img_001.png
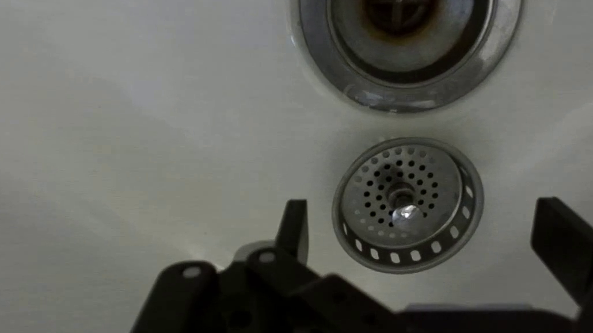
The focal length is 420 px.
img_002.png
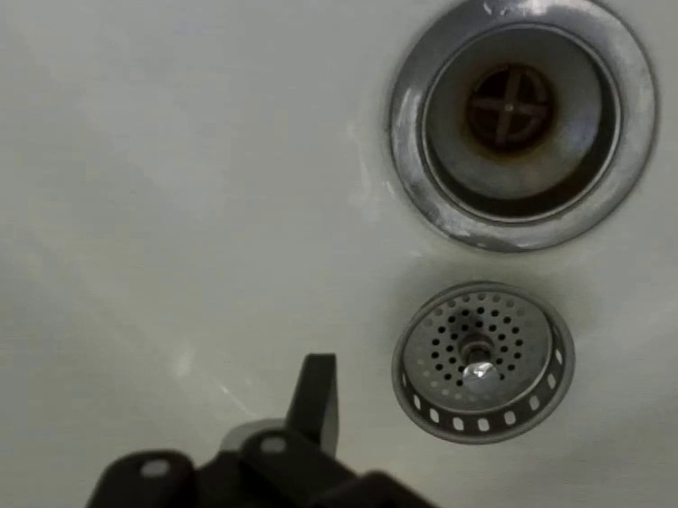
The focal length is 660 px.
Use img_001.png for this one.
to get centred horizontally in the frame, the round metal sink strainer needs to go left.
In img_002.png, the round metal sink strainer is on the right.
